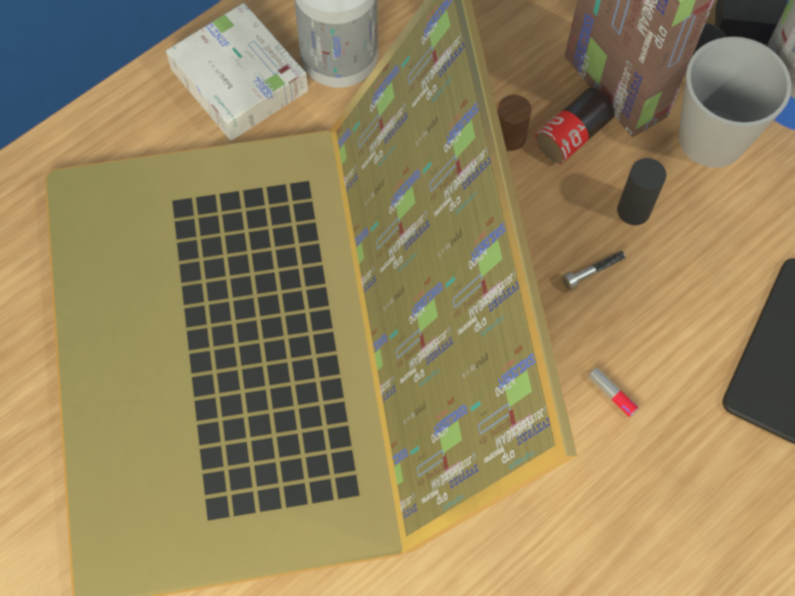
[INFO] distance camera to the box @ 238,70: 103 cm
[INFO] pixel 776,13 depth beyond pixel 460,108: 22 cm
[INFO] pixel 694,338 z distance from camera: 97 cm
